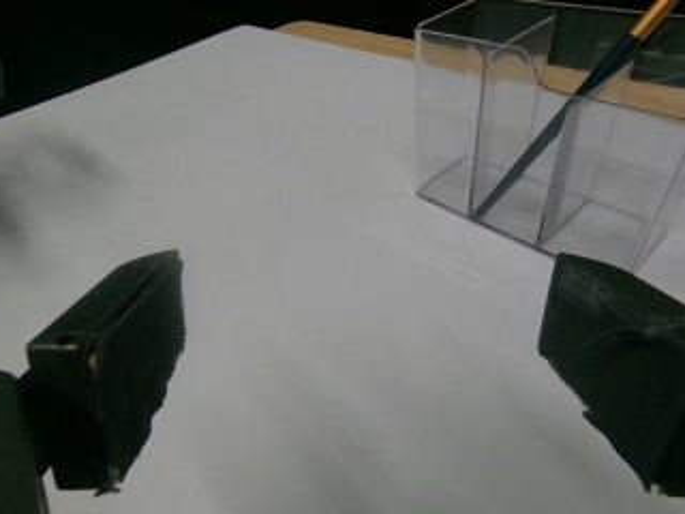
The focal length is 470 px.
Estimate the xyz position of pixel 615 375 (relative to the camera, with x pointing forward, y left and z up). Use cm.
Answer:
(7.7, -4.4, -1.9)

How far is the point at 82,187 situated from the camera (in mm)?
348

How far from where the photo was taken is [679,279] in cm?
22.9

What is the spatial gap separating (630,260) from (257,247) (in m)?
0.19

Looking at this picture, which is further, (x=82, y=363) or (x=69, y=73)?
(x=69, y=73)

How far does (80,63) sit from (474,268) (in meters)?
1.10

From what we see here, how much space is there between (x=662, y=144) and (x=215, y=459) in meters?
0.21

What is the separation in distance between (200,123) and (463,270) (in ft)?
0.93

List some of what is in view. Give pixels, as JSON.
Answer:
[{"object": "clear box", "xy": [589, 129]}]

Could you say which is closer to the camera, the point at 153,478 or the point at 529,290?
the point at 153,478

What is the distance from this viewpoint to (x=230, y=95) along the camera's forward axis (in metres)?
0.45

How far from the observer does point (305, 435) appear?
0.19 metres

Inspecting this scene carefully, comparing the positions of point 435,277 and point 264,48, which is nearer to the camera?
point 435,277

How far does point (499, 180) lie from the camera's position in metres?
0.24

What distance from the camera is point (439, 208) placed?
28.7 centimetres

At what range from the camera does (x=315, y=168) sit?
0.34m

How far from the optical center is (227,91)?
18.07 inches

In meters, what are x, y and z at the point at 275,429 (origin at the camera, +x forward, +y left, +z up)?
(0.190, 0.028, -0.071)
